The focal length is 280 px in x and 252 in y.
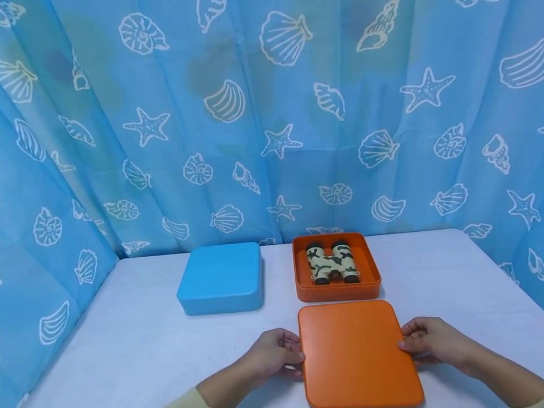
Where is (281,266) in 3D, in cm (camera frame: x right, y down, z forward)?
(2.6, 18.2, 74.2)

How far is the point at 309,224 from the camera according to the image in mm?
796

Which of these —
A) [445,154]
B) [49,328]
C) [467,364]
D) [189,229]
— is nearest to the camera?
[467,364]

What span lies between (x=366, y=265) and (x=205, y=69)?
0.606m

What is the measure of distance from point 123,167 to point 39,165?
17.3 cm

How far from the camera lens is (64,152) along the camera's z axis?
0.693 m

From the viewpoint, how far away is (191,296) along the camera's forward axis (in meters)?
0.614

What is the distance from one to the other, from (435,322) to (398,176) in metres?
0.382

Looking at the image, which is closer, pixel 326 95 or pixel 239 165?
pixel 326 95

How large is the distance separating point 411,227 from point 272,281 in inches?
17.14

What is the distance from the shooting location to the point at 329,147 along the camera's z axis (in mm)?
657

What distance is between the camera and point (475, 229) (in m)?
0.805

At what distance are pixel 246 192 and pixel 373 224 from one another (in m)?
0.367

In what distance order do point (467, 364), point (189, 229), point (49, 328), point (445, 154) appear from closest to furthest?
point (467, 364)
point (49, 328)
point (445, 154)
point (189, 229)

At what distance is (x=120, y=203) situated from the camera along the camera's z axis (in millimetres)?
769

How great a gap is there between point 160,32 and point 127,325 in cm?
67.8

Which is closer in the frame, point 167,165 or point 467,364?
point 467,364

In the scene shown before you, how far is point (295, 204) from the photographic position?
761 millimetres

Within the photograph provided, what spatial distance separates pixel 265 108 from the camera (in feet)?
1.984

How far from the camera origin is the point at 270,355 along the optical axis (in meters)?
0.446

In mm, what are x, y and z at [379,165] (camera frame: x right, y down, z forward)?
(261, -104, 690)

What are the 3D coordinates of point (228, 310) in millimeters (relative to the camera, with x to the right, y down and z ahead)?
(-98, 266, 628)

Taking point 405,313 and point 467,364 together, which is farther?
point 405,313
